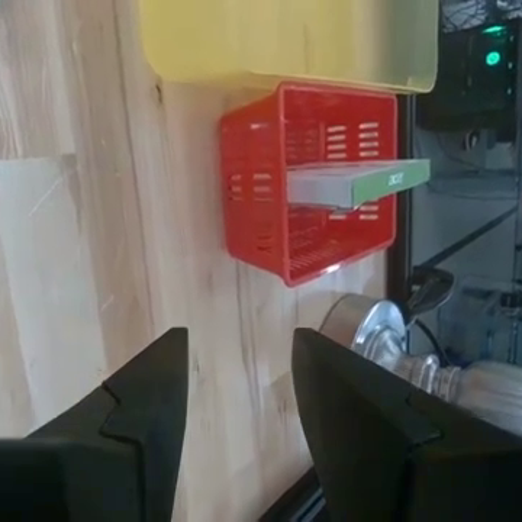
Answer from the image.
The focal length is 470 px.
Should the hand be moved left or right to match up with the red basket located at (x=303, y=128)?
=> right
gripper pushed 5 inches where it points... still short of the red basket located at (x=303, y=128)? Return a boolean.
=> true
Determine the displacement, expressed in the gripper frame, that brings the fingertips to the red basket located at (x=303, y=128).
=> right 2.8 inches; up 1.0 inches; forward 11.0 inches
